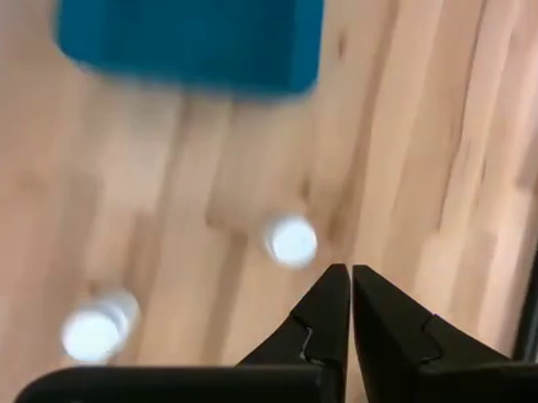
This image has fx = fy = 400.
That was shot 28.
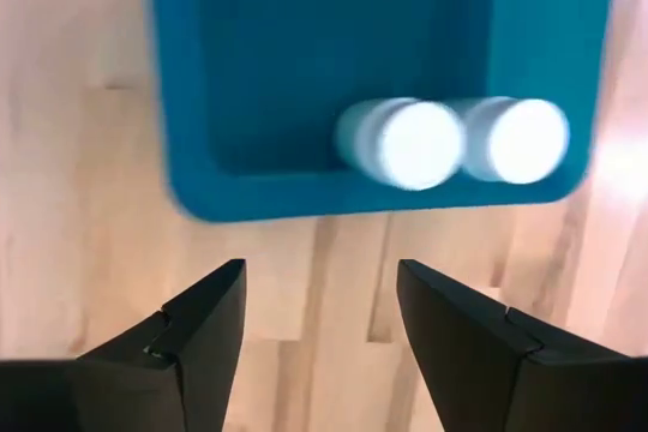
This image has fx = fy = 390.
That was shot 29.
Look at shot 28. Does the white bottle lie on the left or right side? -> left
